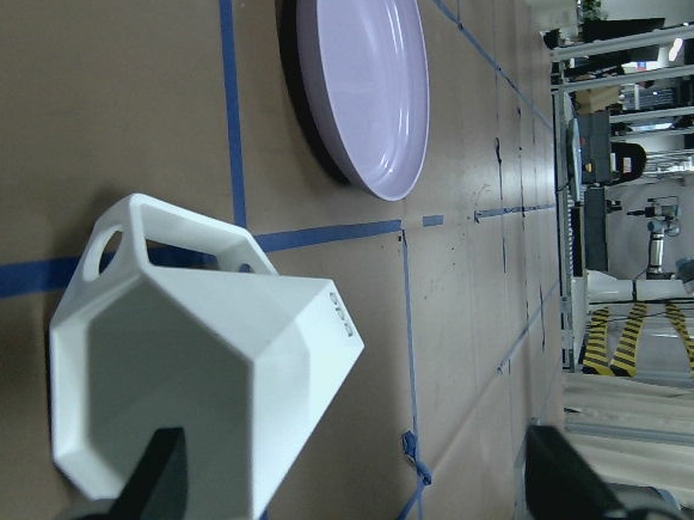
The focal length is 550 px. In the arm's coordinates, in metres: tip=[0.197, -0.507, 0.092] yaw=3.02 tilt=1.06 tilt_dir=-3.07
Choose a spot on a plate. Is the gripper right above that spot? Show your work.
Plate: pixel (357, 18)
Going straight down, the gripper lands at: (297, 424)
Error right in the picture ~ 0.204 m
Error up in the picture ~ 0.227 m
Picture right, in the arm's axes = (cos(yaw), sin(yaw)) = (cos(3.02), sin(3.02)) = (-0.993, 0.121)
Picture up, in the arm's axes = (-sin(yaw), cos(yaw)) = (-0.121, -0.993)
Move = error right * picture right + error up * picture up = 0.204 * (-0.993, 0.121) + 0.227 * (-0.121, -0.993) = (-0.230, -0.201) m
Goal = tip + move = (0.197, -0.507) + (-0.230, -0.201) = (-0.033, -0.708) m
Distance to move = sqrt((-0.230)**2 + (-0.201)**2) = 0.305 m
Lined up (within 0.02 m)? 0.305 >= 0.02, so no
